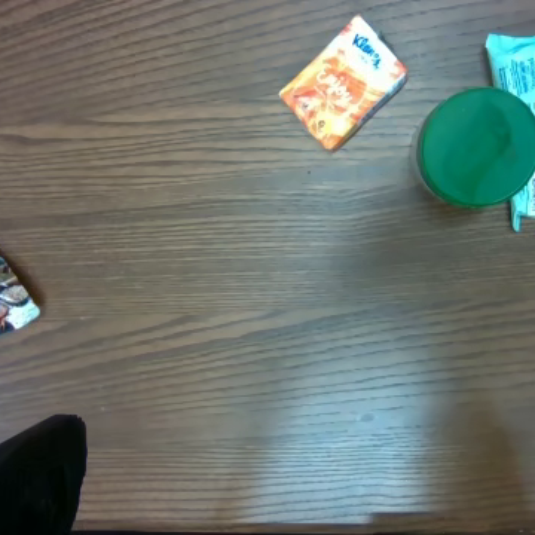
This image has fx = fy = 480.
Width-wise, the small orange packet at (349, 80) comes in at 7.2 centimetres.
